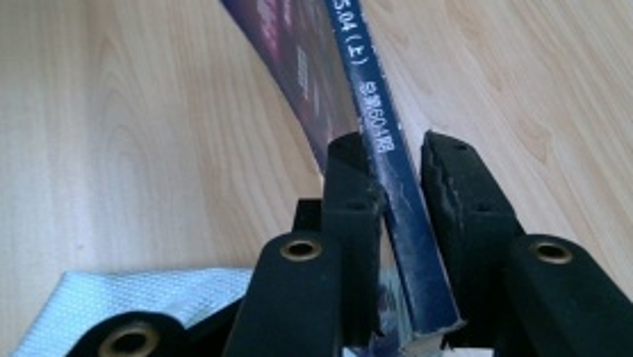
The range from the camera to point x=240, y=139 is 13.7 inches.
In this image, the depth of point x=26, y=269 is roughly 12.0 inches.
As the crow flies, point x=618, y=248 to point x=449, y=171 is 12.2 inches.
